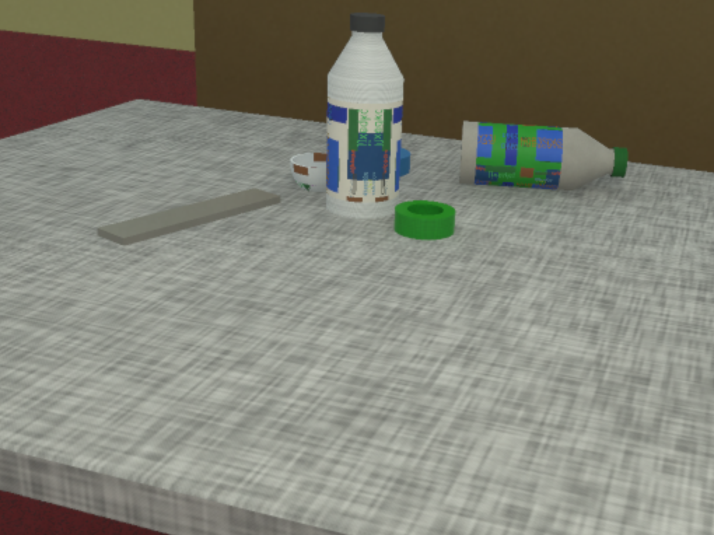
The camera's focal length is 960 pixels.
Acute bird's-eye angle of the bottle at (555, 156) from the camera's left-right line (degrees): 6
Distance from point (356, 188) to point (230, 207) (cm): 11.2
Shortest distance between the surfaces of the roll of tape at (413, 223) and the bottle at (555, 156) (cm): 10.7
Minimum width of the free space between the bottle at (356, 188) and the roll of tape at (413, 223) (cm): 2.1
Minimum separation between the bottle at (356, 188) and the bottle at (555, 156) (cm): 8.3
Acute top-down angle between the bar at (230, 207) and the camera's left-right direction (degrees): 48
